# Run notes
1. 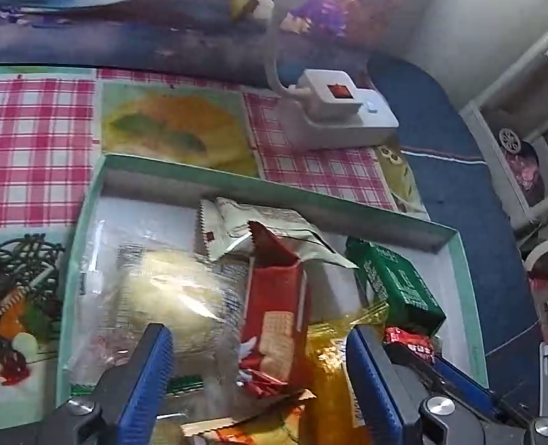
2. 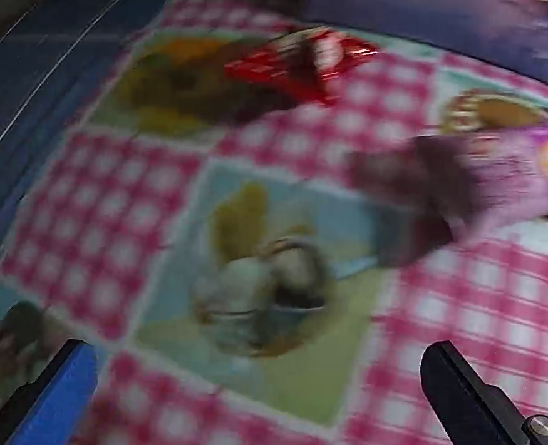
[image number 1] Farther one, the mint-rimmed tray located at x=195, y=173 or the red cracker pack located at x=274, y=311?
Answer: mint-rimmed tray
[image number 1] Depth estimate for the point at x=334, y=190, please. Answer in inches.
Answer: 12.3
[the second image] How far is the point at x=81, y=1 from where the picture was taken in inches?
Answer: 15.1
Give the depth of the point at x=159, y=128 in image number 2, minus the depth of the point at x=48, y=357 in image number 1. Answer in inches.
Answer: 3.3
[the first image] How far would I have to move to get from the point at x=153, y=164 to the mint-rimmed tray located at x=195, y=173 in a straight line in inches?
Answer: 1.0
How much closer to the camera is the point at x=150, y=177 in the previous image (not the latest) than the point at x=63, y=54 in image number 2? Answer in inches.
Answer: 4.2
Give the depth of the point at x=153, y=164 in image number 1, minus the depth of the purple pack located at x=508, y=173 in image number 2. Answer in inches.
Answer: 2.0
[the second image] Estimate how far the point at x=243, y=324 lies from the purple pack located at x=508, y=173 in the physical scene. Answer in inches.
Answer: 6.0
